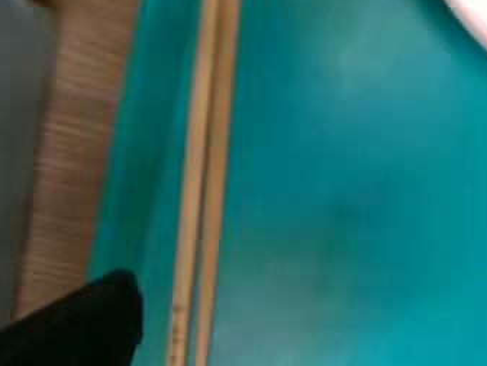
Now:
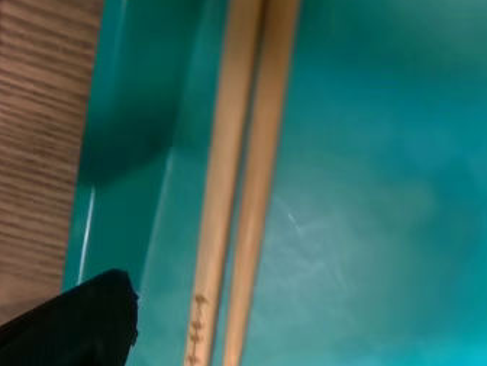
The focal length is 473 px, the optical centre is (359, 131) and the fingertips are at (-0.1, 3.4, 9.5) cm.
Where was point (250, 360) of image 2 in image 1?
[214, 357]
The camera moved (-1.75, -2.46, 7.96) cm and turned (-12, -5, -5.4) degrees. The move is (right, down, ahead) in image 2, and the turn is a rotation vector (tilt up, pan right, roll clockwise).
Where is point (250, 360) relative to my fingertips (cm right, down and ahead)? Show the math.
In image 1: (214, 357)
Lens distortion: small
With the camera's turn undone = (214, 357) rotated by (12, 5, 5.4) degrees = (252, 230)
Parallax in y = 230 - 360 = -130 px
Pixels from centre = 230 - 131 = 99 px
Depth = (focal length * move down - pixels from centre * move ahead) / parallax = (473 * (-2.46) - 99 * 7.96) / (-130) = (-1163.58 - 788.04) / (-130) = -1951.62 / (-130) = 15.0 cm
Right of the camera = (x - centre x) * depth / focal length = (250 - 359) * 15.0 / 473 = -3.5 cm
Down from the camera = (y - centre y) * depth / focal length = (360 - 131) * 15.0 / 473 = 7.3 cm
From the fingertips = (right, down, depth) - fingertips = (-3.5, 7.3, 15.0) - (-0.1, 3.4, 9.5) = (-3.4, 3.9, 5.5) cm
If I closed now, would that point be between the fingertips? no
